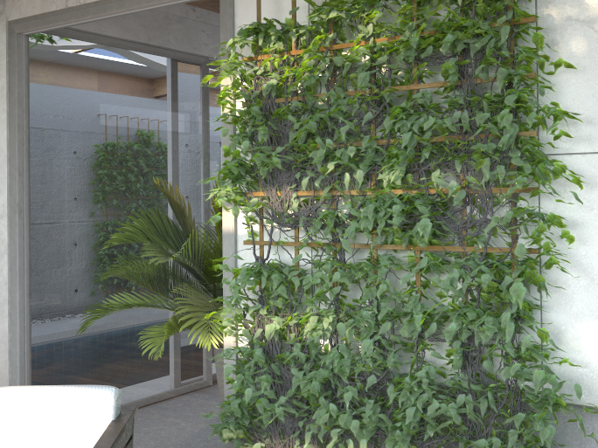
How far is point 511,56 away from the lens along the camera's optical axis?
2789mm

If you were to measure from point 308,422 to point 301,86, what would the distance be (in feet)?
4.97

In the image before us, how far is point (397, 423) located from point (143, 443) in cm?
173

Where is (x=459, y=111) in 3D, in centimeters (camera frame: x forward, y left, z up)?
(297, -62, 44)

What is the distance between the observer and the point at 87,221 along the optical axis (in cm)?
451

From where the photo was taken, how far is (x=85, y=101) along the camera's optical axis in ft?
14.7

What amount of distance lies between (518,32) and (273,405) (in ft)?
6.10

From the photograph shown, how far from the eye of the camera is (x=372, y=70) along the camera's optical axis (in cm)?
319

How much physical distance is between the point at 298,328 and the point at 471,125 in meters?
1.21

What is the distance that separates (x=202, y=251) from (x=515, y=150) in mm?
1777

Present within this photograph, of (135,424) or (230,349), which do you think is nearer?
(230,349)

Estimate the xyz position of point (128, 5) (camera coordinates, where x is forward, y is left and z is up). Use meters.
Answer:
(4.20, 0.93, 1.19)

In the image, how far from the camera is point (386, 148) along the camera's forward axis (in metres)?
3.19

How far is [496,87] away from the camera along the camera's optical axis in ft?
9.98

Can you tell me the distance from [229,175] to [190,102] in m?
0.64

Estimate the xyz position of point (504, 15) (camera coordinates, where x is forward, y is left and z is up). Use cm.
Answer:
(286, -77, 78)

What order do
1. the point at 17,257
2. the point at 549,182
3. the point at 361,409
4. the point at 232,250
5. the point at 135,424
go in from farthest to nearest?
the point at 17,257 > the point at 135,424 > the point at 232,250 > the point at 361,409 > the point at 549,182

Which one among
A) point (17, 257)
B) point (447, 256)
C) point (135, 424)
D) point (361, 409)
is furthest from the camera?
point (17, 257)

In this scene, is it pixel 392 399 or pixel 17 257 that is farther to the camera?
pixel 17 257

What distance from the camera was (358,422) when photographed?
123 inches

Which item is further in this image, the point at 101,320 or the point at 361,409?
the point at 101,320

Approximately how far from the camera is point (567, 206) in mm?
2898

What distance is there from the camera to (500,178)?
9.44ft
